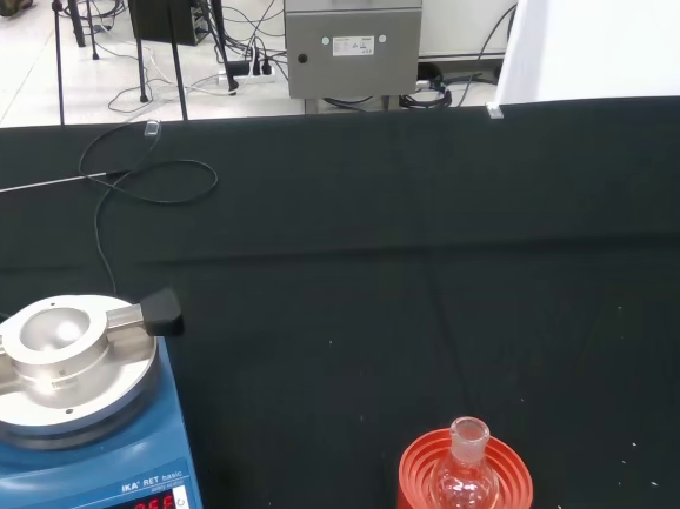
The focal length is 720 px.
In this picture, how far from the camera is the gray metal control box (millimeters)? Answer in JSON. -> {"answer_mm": 2428}
